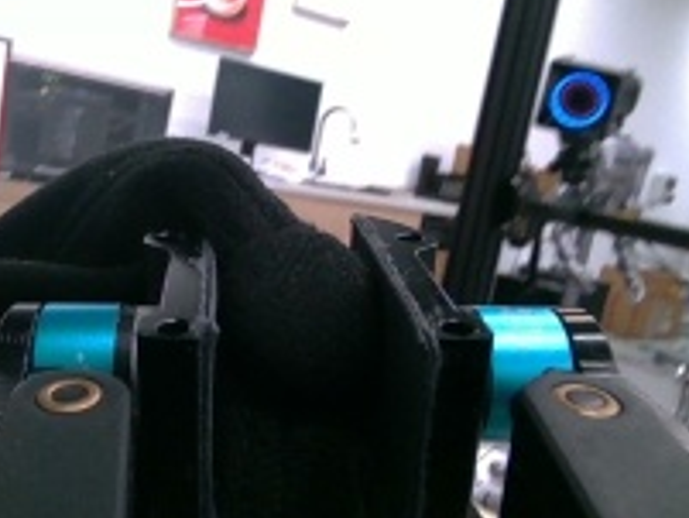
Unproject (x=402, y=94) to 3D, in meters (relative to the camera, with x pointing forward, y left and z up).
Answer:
(4.048, -0.291, 0.876)

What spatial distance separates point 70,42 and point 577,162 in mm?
2155

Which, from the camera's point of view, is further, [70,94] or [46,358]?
[70,94]

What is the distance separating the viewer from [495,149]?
1.590m

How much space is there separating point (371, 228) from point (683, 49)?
20.280 feet

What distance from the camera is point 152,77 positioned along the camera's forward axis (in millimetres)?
3109

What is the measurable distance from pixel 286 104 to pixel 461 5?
1.285 m

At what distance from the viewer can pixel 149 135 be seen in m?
2.011

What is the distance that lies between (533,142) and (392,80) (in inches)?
97.62

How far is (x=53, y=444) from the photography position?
6.0 centimetres

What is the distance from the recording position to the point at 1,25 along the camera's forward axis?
2.648 meters

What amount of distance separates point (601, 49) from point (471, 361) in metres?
5.444

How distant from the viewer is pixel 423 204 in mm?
3963

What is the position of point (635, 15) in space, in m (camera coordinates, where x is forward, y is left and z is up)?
(5.263, -1.880, 1.610)

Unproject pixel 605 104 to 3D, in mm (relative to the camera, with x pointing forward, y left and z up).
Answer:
(1389, -444, 270)

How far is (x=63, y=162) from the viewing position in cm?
185.3

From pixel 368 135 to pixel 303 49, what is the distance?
0.604 metres

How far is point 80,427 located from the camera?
6.3 centimetres

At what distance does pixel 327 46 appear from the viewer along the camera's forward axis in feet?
12.091
